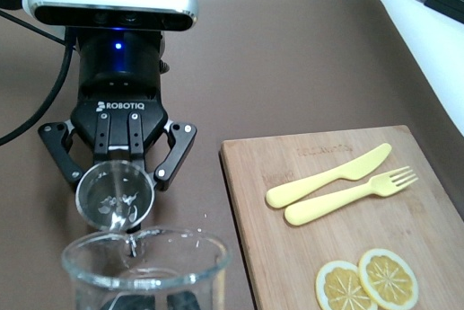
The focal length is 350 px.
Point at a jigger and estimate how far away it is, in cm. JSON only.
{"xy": [116, 195], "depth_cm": 22.3}
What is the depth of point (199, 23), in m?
0.526
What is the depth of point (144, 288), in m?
0.101
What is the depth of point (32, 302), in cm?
31.7
